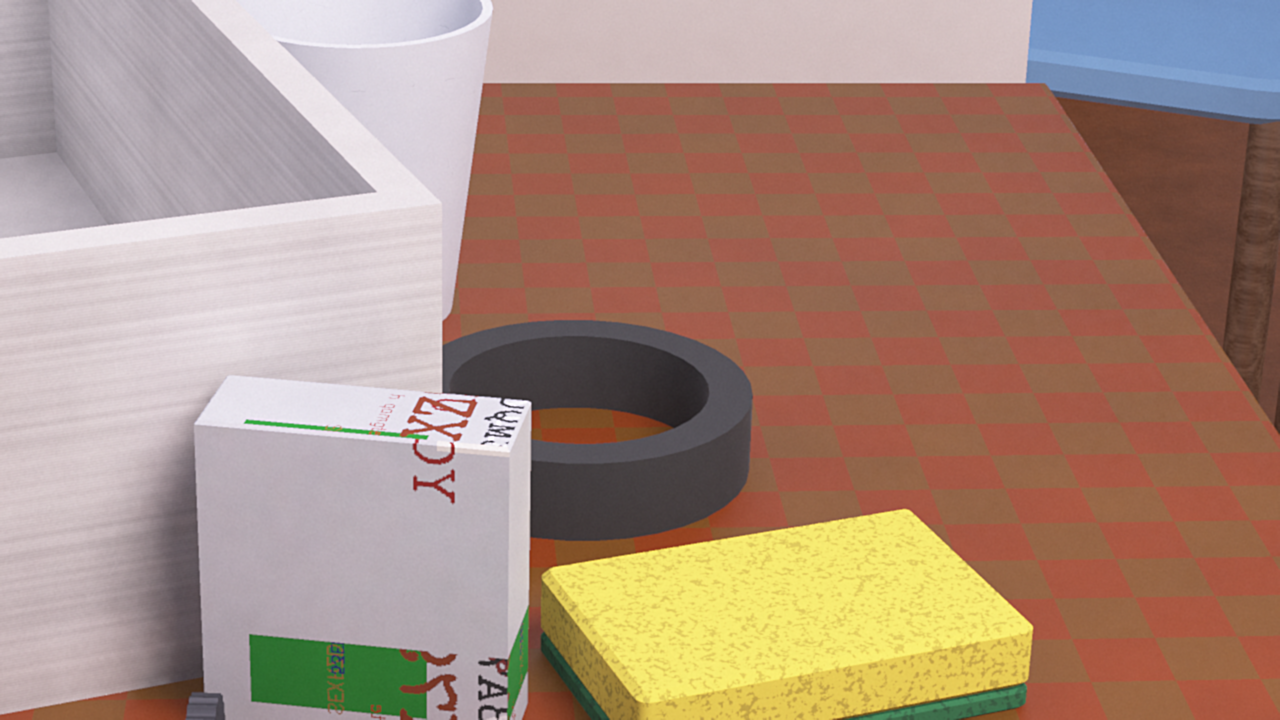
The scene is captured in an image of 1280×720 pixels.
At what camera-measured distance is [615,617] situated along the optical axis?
2.327ft

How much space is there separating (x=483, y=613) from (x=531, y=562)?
0.364 ft

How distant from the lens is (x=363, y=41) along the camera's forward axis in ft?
3.118

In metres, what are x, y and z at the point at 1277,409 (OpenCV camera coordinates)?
(0.511, 0.040, 2.293)

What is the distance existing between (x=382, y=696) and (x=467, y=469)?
66 mm

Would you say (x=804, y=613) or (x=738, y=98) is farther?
(x=738, y=98)

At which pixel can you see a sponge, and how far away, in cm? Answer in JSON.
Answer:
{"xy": [788, 629], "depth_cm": 70.6}

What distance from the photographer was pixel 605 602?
716 mm

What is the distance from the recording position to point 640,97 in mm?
1153

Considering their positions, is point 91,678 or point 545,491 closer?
point 91,678

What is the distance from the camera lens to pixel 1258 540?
810 mm

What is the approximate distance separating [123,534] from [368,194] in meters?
0.103

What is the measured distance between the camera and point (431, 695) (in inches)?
27.02

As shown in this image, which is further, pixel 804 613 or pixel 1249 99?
pixel 1249 99

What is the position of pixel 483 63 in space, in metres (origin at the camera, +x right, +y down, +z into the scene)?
(-0.050, -0.094, 0.908)

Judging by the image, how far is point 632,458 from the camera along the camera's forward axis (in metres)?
0.792

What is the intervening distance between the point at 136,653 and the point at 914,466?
25.0cm

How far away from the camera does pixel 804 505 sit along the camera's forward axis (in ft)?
2.698
